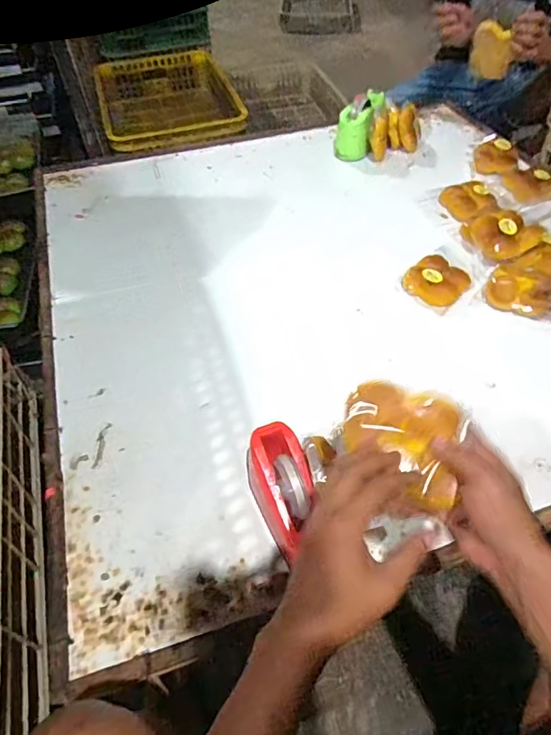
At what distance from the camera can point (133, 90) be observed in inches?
73.74

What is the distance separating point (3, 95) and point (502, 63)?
56.47 inches

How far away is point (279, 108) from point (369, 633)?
2119 millimetres

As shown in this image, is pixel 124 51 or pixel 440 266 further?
pixel 124 51

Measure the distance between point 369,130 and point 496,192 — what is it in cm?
36.1

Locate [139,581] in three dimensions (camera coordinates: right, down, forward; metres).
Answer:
(-0.180, 0.284, 0.645)

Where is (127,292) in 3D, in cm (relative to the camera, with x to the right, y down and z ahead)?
(-30.8, -15.6, 100.9)

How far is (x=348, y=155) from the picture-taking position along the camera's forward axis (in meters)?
1.326

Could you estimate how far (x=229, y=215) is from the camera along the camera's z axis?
1188 mm

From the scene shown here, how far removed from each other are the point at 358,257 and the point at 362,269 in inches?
2.29

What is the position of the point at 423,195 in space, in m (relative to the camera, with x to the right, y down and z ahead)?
(0.371, -0.431, 1.216)

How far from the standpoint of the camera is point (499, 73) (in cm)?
119.1

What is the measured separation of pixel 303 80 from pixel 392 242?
143.6 centimetres

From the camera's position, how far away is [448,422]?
17.70 inches

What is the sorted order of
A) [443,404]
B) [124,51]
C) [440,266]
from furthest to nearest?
1. [124,51]
2. [440,266]
3. [443,404]

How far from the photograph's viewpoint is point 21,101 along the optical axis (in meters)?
1.537

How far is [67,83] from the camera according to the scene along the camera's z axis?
1.532 meters

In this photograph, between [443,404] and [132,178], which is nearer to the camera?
[443,404]

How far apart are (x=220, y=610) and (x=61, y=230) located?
914 millimetres

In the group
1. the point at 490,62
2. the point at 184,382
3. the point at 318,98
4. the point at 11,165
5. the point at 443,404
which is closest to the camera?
the point at 443,404

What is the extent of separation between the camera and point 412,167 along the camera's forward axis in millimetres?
1291

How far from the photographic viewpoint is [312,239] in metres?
1.137

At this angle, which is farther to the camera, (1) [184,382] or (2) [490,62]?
(2) [490,62]
